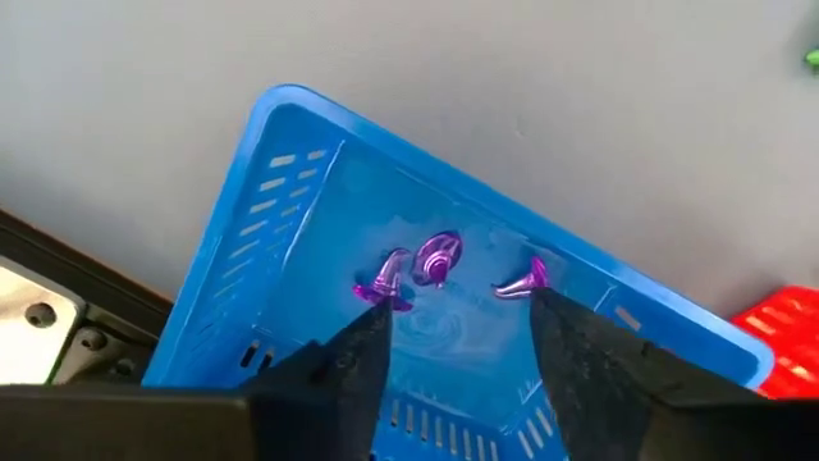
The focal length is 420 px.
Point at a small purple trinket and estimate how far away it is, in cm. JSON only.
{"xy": [437, 256], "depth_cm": 15.8}
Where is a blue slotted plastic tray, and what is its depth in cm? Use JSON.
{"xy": [339, 194], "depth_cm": 15.3}
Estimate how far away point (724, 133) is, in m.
0.151
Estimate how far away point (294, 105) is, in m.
0.088
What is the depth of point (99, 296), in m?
0.150
